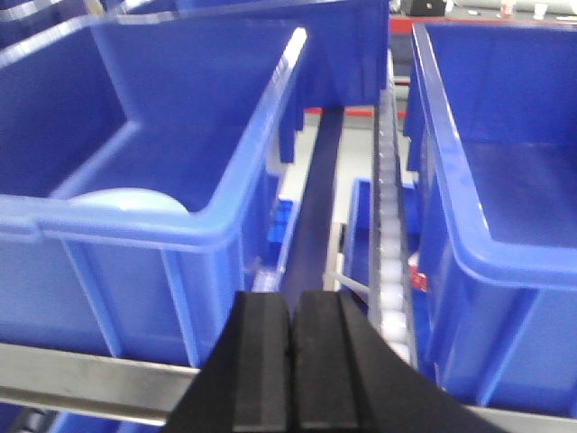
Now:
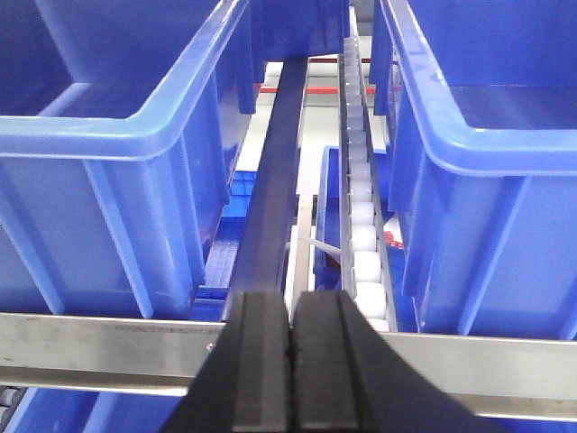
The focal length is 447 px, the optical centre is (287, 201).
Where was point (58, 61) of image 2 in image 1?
[115, 102]
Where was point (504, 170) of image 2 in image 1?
[521, 282]
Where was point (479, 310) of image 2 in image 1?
[496, 387]
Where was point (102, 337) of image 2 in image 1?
[153, 380]
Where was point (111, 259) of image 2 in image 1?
[168, 315]
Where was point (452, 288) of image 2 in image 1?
[472, 366]
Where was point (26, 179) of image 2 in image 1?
[106, 250]
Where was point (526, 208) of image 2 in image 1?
[541, 310]
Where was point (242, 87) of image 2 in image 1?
[284, 140]
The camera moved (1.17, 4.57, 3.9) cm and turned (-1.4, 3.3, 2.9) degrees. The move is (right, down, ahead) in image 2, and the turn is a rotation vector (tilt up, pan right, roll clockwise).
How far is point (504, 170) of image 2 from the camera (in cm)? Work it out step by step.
Same point in image 1: (521, 282)
Lens distortion: small
With the camera's turn undone = (521, 282) rotated by (1.4, -3.3, -2.9) degrees = (492, 258)
Disparity in y = 258 − 170 = 88 px
Pixels from centre = 258 − 201 = 57 px
Depth = (focal length × move down − pixels from centre × move ahead) ÷ disparity = (447 × 4.57 − 57 × 3.9) ÷ 88 = (2042.79 − 222.3) ÷ 88 = 1820.49 ÷ 88 = 20.7 cm
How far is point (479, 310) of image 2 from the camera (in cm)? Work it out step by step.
Same point in image 1: (496, 387)
Lens distortion: small
With the camera's turn undone = (496, 387) rotated by (1.4, -3.3, -2.9) degrees = (472, 360)
Disparity in y = 360 − 310 = 50 px
Pixels from centre = 360 − 201 = 159 px
Depth = (focal length × move down − pixels from centre × move ahead) ÷ disparity = (447 × 4.57 − 159 × 3.9) ÷ 50 = (2042.79 − 620.1) ÷ 50 = 1422.69 ÷ 50 = 28.5 cm
